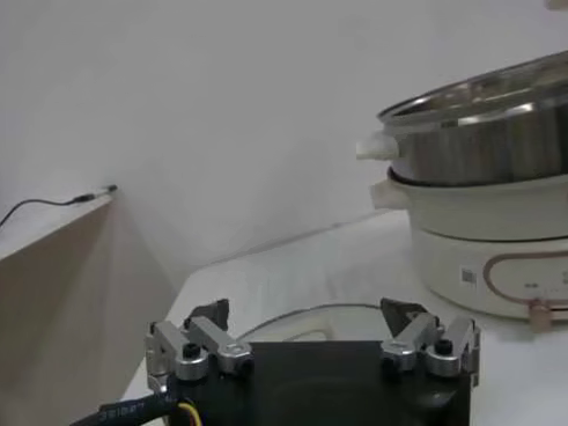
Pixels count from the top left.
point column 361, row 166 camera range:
75.5 cm
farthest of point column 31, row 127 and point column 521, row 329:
point column 31, row 127
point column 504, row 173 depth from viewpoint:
32.0 cm
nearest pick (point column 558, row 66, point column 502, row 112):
point column 502, row 112
